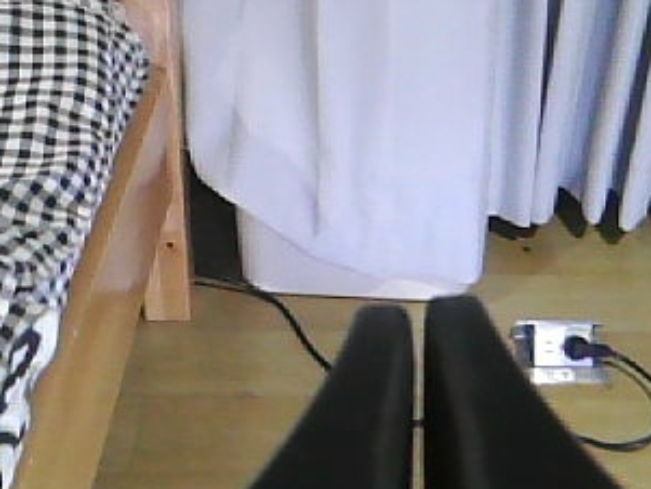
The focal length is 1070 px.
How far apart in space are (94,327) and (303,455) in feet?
2.97

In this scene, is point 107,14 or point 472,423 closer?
point 472,423

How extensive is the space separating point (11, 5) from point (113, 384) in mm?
381

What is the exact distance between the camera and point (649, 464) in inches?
52.69

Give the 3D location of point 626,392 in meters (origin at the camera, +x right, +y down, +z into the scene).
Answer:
(0.399, 0.196, 1.434)

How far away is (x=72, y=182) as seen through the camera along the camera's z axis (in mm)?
907

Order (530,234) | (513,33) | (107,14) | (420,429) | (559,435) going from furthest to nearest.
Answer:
(530,234) > (513,33) > (107,14) > (420,429) > (559,435)

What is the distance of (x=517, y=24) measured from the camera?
1440 millimetres

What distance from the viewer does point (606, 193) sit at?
162.9 cm

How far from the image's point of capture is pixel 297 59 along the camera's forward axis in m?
1.33

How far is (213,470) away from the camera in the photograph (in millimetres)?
1333

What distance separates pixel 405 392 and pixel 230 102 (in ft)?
4.21

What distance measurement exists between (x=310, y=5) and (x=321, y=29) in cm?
3.2

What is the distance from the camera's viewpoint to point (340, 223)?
4.661 ft

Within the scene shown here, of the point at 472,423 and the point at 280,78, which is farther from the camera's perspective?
the point at 280,78

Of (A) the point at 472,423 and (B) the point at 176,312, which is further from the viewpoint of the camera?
(B) the point at 176,312

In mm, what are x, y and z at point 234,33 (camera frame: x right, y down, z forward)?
(-114, -263, 1335)

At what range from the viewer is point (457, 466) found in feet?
0.30

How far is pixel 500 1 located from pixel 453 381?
1.28m

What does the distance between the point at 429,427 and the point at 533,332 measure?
1.41 meters

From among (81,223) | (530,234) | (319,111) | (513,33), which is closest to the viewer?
(81,223)

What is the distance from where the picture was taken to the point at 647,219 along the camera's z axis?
1.74 metres

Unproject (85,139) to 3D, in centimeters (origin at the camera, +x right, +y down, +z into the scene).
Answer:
(-20.9, -9.3, 95.8)
